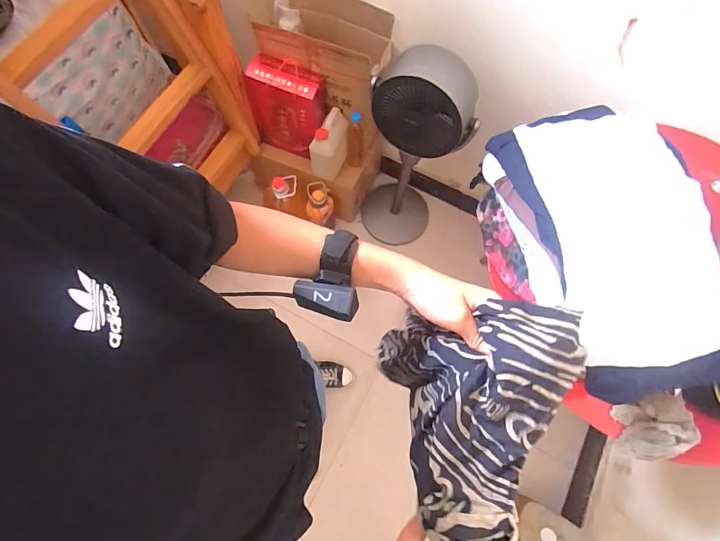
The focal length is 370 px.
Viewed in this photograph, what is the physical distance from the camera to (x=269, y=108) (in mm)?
1176

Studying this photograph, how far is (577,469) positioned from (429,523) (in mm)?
1217

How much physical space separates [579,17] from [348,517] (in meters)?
1.565

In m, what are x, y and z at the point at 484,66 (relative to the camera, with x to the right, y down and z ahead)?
(0.369, -0.603, 1.097)

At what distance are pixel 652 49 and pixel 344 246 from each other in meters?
0.901

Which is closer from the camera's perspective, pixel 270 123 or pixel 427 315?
pixel 427 315

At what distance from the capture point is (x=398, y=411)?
1.377 metres

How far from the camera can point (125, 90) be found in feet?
3.347

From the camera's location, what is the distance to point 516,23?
3.125 feet

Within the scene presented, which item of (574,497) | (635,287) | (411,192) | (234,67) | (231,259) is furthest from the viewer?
(411,192)

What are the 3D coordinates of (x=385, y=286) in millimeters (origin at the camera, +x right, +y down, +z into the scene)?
(28, 17, 403)

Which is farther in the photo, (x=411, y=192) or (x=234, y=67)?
(x=411, y=192)

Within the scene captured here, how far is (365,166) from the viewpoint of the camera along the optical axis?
1316 millimetres

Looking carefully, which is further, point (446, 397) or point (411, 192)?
point (411, 192)

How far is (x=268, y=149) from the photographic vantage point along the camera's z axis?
1352 mm

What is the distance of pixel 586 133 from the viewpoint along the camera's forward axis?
71.5 cm

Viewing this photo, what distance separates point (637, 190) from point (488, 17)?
604 millimetres

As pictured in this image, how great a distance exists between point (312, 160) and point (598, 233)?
36.16 inches

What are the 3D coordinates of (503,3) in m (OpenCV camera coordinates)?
(0.356, -0.660, 0.916)

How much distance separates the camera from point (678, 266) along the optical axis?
0.652 m

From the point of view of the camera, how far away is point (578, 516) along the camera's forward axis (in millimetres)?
1182

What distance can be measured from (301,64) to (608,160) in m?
0.833

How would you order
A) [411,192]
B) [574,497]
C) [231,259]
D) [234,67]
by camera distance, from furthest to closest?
1. [411,192]
2. [574,497]
3. [234,67]
4. [231,259]
